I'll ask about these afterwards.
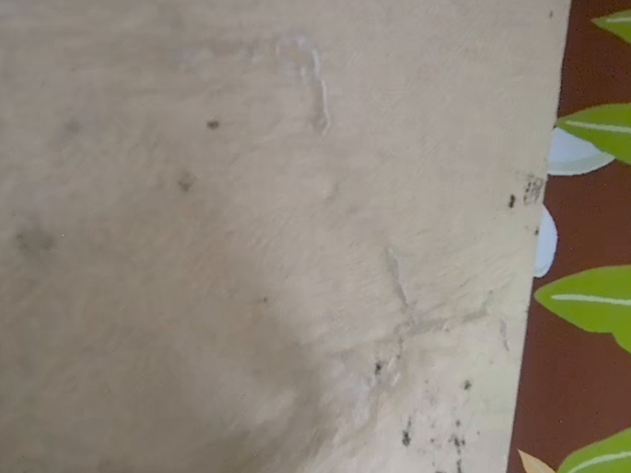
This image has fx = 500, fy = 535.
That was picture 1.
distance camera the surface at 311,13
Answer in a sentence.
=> The depth of the surface at 311,13 is 96 mm.
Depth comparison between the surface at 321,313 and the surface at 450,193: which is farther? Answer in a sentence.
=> Of the surface at 321,313 and the surface at 450,193, the more remote from the camera is the surface at 450,193.
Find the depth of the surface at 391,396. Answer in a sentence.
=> Relative to the camera, the surface at 391,396 sits at a depth of 126 mm.
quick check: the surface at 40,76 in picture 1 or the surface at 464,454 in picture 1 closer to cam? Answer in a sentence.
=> Depth-wise, of the surface at 40,76 in picture 1 and the surface at 464,454 in picture 1, the nearer is the surface at 40,76 in picture 1.
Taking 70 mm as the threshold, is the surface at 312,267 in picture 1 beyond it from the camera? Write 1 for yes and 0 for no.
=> 1
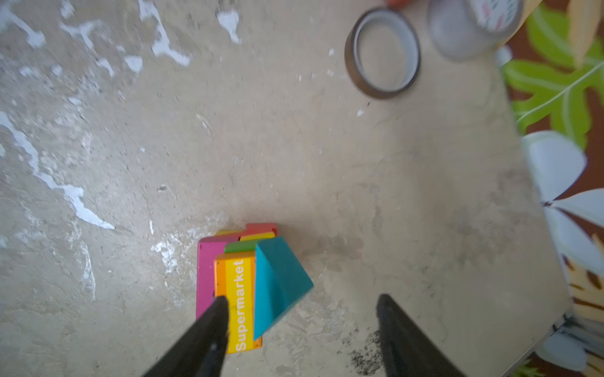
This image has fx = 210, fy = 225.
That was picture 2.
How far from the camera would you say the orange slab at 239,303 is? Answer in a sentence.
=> The photo places the orange slab at 239,303 at a depth of 137 mm.
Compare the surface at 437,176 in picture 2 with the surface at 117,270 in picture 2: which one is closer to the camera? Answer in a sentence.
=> In the depth comparison of the surface at 437,176 in picture 2 and the surface at 117,270 in picture 2, the closer one is the surface at 117,270 in picture 2.
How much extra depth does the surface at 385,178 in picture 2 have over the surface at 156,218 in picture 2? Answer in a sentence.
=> Depth-wise, the surface at 385,178 in picture 2 exceeds the surface at 156,218 in picture 2 by 58 mm.
